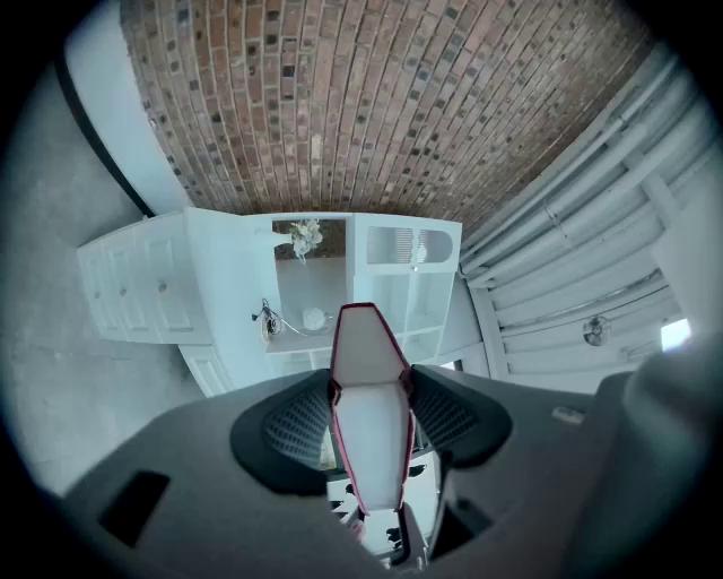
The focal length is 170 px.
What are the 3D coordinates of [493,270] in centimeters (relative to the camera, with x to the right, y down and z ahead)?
(113.1, -13.2, 129.8)

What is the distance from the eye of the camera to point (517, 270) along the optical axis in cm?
139.6

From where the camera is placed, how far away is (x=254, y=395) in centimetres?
6.7

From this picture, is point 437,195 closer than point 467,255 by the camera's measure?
Yes

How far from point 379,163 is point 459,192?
1.998 feet

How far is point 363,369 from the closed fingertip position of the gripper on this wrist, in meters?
0.010

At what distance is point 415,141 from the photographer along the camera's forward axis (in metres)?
0.645

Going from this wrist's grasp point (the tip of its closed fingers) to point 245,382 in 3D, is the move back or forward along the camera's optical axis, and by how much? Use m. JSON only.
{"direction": "forward", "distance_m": 0.454}

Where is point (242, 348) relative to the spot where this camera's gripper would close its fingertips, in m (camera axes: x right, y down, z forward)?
(-0.513, 0.207, 0.480)

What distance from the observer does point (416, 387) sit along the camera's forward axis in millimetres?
102

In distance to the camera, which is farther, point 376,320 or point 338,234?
point 338,234

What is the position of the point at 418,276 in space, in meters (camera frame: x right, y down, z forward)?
(0.390, -0.068, 1.208)

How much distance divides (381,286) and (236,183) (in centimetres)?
106.9

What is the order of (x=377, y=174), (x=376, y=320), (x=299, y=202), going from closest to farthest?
(x=376, y=320) → (x=377, y=174) → (x=299, y=202)

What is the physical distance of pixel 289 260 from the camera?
1.502 meters

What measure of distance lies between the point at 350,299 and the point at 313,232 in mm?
428

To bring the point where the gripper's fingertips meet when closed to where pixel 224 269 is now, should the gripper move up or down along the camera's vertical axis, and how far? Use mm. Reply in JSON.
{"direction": "up", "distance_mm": 111}

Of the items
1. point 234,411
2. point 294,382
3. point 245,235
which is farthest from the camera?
point 245,235

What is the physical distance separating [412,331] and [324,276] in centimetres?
90.1

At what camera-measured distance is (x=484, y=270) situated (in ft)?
5.107

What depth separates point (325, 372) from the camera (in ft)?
0.349

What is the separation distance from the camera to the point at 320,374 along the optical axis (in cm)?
10.1

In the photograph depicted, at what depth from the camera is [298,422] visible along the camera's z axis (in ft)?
0.247

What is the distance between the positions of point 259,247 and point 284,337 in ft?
1.840

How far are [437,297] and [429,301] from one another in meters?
0.089

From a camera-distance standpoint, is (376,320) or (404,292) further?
(404,292)

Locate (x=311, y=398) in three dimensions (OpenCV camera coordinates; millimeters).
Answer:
(-32, 66, 87)
